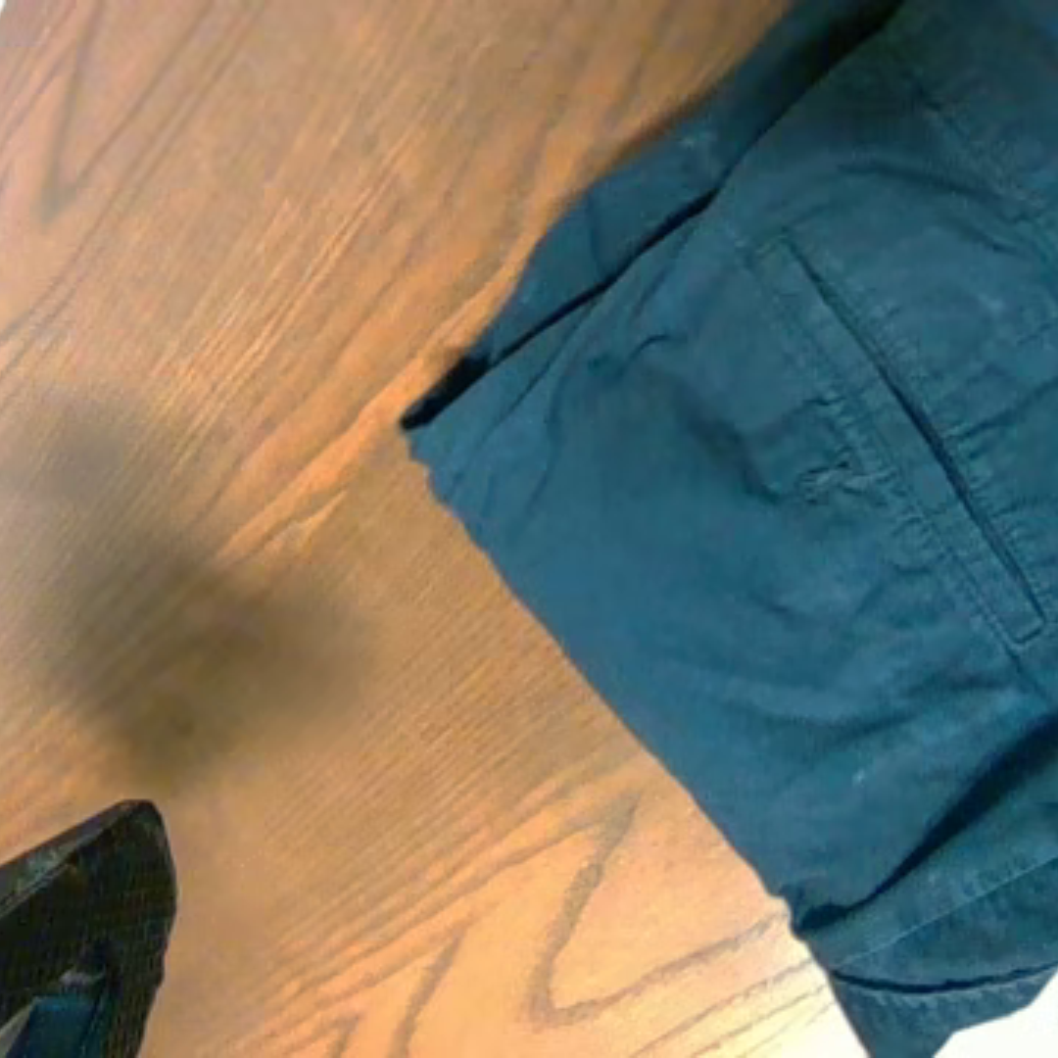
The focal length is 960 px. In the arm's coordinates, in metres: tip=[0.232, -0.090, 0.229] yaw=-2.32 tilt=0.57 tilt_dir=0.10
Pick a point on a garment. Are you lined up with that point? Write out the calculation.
Garment: at (1003, 471)
Where the gripper would land: (932, 613)
Offset right in the picture ≈ 0.017 m
Offset up in the picture ≈ 0.040 m
Picture right, in the arm's axes = (cos(yaw), sin(yaw)) = (cos(-2.32), sin(-2.32)) = (-0.681, -0.732)
Picture up, in the arm's axes = (-sin(yaw), cos(yaw)) = (0.732, -0.681)
Move = offset right × picture right + offset up × picture up = 0.017 × (-0.681, -0.732) + 0.040 × (0.732, -0.681) = (0.018, -0.040) m
New position = tip + move = (0.232, -0.090) + (0.018, -0.040) = (0.250, -0.130) m
Length of the move = √(0.018² + (-0.040)²) = 0.044 m
Lined up (within 0.02 m)? 0.044 ≥ 0.02, so no
